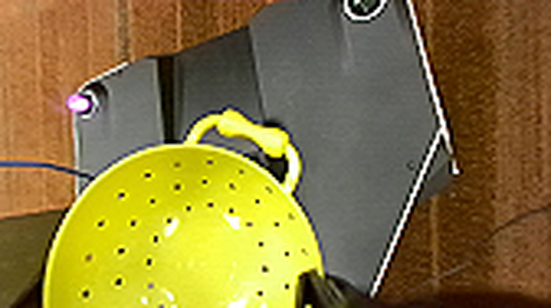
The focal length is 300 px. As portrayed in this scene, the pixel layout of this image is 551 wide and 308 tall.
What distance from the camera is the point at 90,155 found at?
549mm

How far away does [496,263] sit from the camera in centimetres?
57.7

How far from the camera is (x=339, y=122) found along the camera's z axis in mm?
407

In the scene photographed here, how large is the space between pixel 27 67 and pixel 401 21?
1238 mm

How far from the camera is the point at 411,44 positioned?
37.3cm

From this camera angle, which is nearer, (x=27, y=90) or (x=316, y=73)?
(x=316, y=73)

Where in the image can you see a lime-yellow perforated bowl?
[182,237]

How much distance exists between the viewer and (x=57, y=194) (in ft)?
3.340

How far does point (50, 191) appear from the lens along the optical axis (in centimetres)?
102.9

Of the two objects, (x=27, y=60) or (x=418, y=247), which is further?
(x=27, y=60)

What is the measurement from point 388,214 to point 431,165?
0.080m

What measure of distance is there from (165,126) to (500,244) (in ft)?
2.210

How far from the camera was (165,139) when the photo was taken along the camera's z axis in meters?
0.514

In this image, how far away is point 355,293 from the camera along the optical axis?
0.283 ft

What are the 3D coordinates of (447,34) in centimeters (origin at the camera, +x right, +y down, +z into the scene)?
(35.1, -24.4, 60.2)

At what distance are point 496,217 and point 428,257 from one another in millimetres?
151

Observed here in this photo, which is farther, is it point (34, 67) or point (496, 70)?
point (34, 67)

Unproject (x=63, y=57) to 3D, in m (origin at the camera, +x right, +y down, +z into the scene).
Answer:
(-0.700, -0.322, 0.982)
